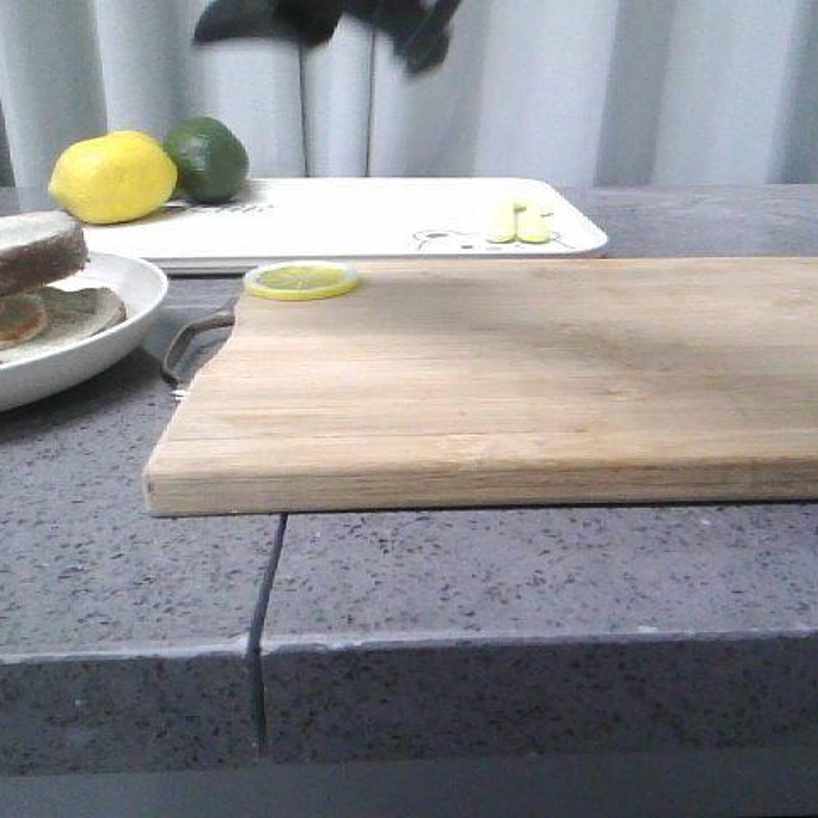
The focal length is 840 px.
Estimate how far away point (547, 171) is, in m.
0.822
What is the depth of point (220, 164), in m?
0.658
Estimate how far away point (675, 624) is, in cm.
21.2
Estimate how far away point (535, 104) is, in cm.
81.1
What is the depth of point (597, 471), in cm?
25.6
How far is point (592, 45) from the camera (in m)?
0.771
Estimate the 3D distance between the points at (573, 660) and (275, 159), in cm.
66.2
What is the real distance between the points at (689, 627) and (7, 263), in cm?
27.8
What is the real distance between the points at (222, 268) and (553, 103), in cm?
44.1
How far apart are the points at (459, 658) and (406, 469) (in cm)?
6.5
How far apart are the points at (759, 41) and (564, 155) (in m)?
0.207
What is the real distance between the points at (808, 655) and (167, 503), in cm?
18.4
